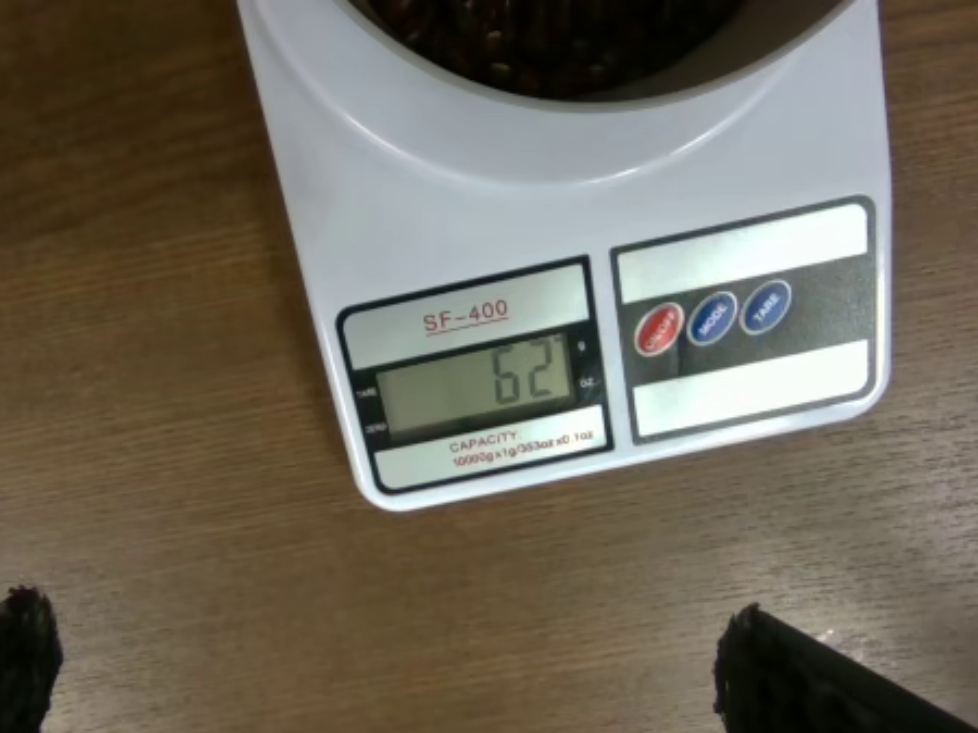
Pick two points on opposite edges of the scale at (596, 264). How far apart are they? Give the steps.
Actual size ≈ 15.2 cm
Opposite edges: (301, 257), (889, 215)
Apparent size = √((889 - 301)² + (257 - 215)²) = 589 px
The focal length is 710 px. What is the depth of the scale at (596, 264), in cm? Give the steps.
Distance from the camera = focal length × actual size / apparent size = 710 × 15.2 / 589 = 18.3 cm
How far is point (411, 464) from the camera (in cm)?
20.1
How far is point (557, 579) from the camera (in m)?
0.22
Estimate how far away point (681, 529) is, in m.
0.22
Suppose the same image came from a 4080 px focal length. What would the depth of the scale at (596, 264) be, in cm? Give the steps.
Distance from the camera = focal length × actual size / apparent size = 4080 × 15.2 / 589 = 105.3 cm
